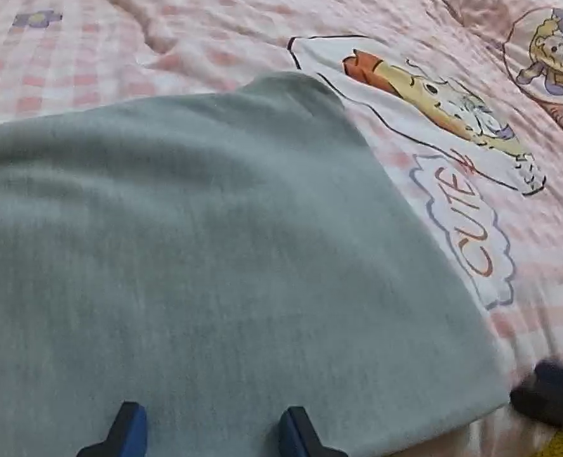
1. So how far away from us is the spot at pixel column 185, row 448 in this picture?
10.1 cm.
2. Judging by depth only, is the spot at pixel column 178, row 303 nearer to the viewer than the spot at pixel column 487, row 336?
Yes.
3. How far back from the lens is the spot at pixel column 335, row 348?
13.6 cm.
4. is the camera less than 40 cm away from the spot at pixel column 378, row 302
Yes.
